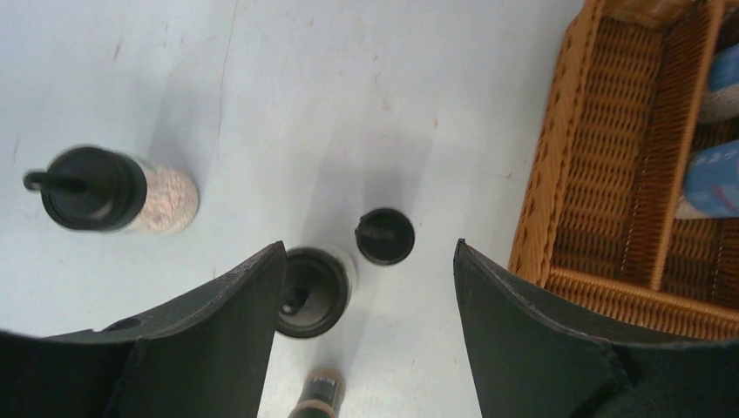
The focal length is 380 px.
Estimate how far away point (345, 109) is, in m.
0.372
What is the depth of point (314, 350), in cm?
35.7
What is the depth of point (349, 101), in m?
0.372
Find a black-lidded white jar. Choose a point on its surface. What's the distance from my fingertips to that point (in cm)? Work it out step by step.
Where the fingertips would meet: at (368, 251), depth ≈ 14.9 cm
Black-lidded white jar: at (109, 193), depth ≈ 25.6 cm
Forward = object depth - fingertip depth = 25.6 - 14.9 = 10.7 cm
Right of the fingertips ≈ -17.9 cm
Down from the fingertips ≈ -2.7 cm
Distance = √(forward² + right² + down²) = √(10.7² + (-17.9)² + (-2.7)²) = 21.0 cm
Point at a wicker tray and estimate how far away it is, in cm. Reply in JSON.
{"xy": [640, 265], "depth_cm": 31.9}
